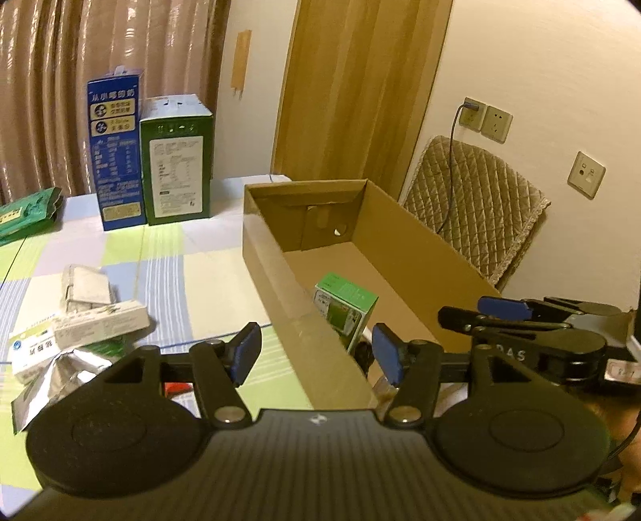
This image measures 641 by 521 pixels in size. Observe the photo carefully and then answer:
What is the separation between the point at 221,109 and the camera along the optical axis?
1.17 meters

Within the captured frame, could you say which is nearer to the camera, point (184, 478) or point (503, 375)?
point (184, 478)

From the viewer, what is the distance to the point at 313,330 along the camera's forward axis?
0.25 metres

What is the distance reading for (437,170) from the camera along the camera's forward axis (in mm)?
809

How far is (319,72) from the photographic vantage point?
633mm

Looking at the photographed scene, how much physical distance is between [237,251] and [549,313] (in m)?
0.44

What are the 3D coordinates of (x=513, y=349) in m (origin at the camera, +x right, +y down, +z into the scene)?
(0.107, 0.052, 0.134)

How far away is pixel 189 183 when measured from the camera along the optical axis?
486mm

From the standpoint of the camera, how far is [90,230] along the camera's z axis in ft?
1.47

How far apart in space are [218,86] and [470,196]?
1.16 meters

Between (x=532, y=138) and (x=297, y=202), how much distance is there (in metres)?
0.63

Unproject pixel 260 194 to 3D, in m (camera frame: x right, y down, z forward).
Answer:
(-0.082, -0.088, 0.414)

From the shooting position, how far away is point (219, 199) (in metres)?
0.61

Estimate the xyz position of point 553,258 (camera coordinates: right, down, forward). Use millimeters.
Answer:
(601, 7, 588)

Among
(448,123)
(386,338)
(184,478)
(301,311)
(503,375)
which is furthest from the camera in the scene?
(448,123)

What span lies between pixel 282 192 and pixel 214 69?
1138 millimetres

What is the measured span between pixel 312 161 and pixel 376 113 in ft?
0.79

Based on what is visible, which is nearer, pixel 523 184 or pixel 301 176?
pixel 523 184

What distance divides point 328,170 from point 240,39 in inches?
23.04

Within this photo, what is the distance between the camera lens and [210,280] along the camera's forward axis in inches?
16.62

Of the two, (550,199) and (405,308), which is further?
(550,199)

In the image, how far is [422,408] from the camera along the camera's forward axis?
0.06 m

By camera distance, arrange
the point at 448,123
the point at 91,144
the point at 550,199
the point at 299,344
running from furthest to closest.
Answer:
the point at 448,123 > the point at 550,199 > the point at 91,144 > the point at 299,344
